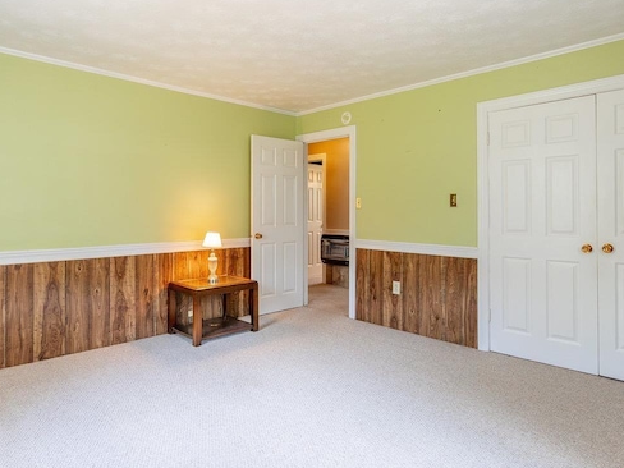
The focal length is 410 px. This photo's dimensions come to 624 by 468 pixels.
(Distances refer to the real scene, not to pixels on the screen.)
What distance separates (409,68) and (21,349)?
12.8 feet

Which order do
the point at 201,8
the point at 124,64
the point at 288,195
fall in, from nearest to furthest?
the point at 201,8 → the point at 124,64 → the point at 288,195

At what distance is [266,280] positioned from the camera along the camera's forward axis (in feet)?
15.5

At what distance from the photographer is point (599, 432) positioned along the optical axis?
2369 mm

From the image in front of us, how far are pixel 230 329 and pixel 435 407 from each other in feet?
6.59

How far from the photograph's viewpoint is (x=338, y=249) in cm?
649

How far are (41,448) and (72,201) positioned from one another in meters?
1.98

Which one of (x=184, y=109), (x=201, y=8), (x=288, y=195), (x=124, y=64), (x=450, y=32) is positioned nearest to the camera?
(x=201, y=8)

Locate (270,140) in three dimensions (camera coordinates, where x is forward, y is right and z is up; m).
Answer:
(4.62, -0.48, 1.08)

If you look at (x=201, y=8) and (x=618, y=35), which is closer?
(x=201, y=8)

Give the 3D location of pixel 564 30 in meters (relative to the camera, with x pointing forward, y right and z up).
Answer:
(2.79, 1.72, 1.39)

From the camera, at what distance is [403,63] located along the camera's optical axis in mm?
3372

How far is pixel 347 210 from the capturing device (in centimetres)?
662

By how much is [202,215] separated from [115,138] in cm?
113

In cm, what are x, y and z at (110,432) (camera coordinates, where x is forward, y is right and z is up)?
(223, -109, -107)

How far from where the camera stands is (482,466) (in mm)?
2044

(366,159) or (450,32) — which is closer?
(450,32)

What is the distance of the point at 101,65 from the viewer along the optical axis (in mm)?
3337

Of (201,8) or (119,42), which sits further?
(119,42)

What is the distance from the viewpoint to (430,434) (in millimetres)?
2305

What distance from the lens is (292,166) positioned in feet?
16.0

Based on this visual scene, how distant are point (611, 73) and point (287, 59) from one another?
2.37 m

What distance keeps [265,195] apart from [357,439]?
294cm
